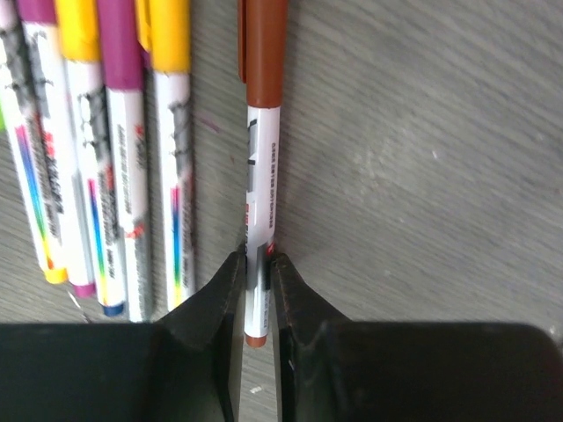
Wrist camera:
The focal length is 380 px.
How much deeper does the spot at (462, 216) sit in the image than the spot at (53, 352)? Use centimetres. Answer: The camera's distance to the spot at (462, 216) is greater than its distance to the spot at (53, 352) by 10.8 cm.
How much deeper does the spot at (468, 310) sit in the image than the spot at (512, 46)? Use centimetres. Answer: The camera's distance to the spot at (468, 310) is greater than its distance to the spot at (512, 46) by 4.5 cm.
Camera-to-spot at (40, 185) range? Use centimetres. Answer: From the viewpoint of this photo, the spot at (40, 185) is 12.7 cm away.
Straight-line distance, the spot at (40, 185) to the spot at (512, 46)? Use centimetres. Answer: The spot at (40, 185) and the spot at (512, 46) are 15.6 cm apart.
How far are the spot at (462, 216) and the spot at (99, 233) from each other? Use centimetres. Answer: The distance of the spot at (462, 216) from the spot at (99, 233) is about 13.1 cm.
Can you tell how far the spot at (99, 233) is from the camera? Use centimetres. Answer: The spot at (99, 233) sits 13.4 cm from the camera.
I'm wondering how far the spot at (53, 352) is from the spot at (468, 310). Use centimetres. Answer: The spot at (468, 310) and the spot at (53, 352) are 16.3 cm apart.
